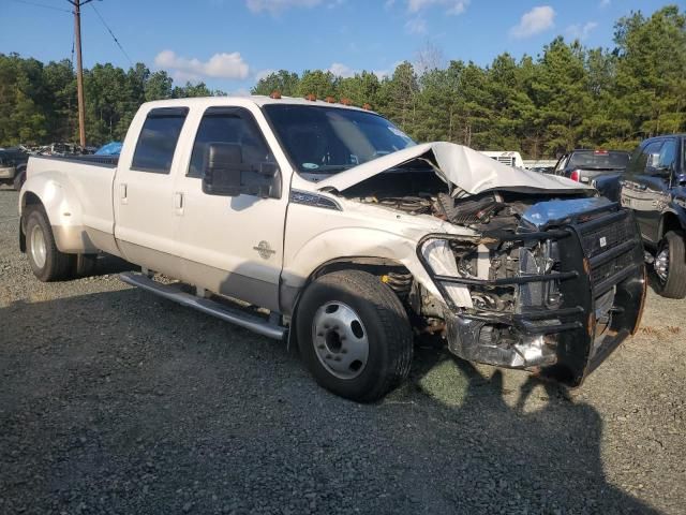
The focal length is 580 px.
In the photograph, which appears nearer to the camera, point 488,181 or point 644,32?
point 488,181

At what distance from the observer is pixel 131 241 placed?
538cm

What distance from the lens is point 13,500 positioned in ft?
8.78

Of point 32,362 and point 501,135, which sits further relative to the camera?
point 501,135

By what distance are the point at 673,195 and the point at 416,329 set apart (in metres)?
4.19

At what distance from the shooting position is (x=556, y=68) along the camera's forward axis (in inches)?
1608

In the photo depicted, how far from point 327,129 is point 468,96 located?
147 feet

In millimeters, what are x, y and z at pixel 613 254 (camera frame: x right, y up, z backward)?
(1773, 18, -3789)

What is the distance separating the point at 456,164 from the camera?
3.77m

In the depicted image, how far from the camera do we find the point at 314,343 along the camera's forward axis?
12.5 ft

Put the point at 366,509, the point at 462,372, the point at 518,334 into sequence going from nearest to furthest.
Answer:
the point at 366,509 → the point at 518,334 → the point at 462,372

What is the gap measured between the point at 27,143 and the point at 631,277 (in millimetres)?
81167

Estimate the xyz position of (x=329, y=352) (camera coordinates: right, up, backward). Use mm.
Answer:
(-87, -616, -3754)

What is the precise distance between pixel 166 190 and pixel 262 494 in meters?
2.92

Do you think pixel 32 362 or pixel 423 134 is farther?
pixel 423 134

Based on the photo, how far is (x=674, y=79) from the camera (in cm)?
3788

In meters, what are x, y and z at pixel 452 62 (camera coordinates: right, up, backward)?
(10.17, 18.00, -53.53)

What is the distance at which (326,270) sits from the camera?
3.94 m

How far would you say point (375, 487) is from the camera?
2.86 meters

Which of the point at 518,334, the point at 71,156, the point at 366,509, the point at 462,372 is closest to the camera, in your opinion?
the point at 366,509

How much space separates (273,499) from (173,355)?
6.90 ft

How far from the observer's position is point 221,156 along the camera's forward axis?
150 inches

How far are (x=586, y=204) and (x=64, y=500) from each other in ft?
11.4
